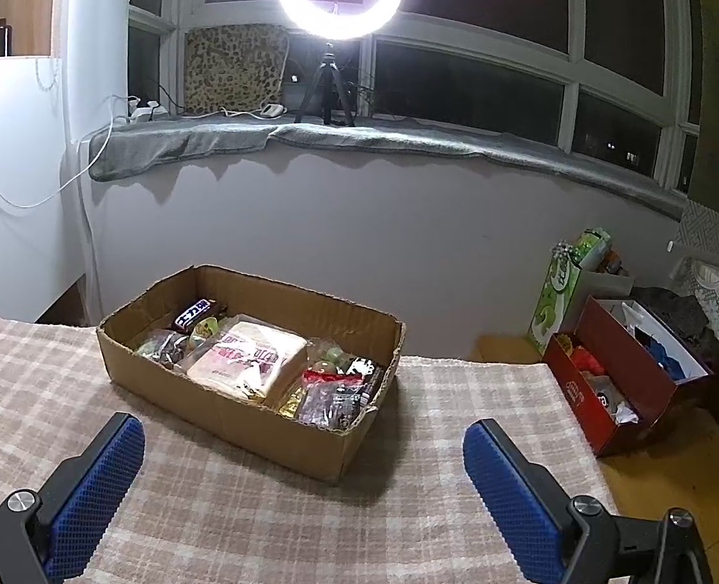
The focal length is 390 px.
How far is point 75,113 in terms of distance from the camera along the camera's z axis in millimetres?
633

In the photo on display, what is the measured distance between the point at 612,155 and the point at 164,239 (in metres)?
1.88

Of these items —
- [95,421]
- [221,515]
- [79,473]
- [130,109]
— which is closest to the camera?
[79,473]

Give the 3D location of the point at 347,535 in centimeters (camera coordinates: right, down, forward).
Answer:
(-0.3, 17.0, 23.9)

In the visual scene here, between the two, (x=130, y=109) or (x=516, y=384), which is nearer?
(x=516, y=384)

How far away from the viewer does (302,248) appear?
807 millimetres

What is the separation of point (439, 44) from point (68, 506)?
5.288 ft

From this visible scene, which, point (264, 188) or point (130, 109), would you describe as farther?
point (130, 109)

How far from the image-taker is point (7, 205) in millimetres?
475

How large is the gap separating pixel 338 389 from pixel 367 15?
2.500 feet

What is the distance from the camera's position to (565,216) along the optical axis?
82.0 cm

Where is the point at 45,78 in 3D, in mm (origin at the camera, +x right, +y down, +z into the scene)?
(-597, -441, 509)

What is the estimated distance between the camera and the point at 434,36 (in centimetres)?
125.6

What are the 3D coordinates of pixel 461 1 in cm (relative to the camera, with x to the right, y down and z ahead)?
(44.7, -112.7, 120.3)

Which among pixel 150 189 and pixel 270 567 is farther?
pixel 150 189

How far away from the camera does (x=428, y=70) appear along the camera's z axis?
4.351 feet

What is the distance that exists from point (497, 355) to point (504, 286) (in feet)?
0.53

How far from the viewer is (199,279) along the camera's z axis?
0.44 metres

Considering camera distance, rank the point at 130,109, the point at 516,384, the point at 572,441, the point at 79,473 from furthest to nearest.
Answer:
the point at 130,109 > the point at 516,384 > the point at 572,441 > the point at 79,473

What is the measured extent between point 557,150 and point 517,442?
1446 mm

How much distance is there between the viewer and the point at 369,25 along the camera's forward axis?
2.304ft

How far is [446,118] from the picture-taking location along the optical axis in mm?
1415

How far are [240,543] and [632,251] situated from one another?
42.92 inches
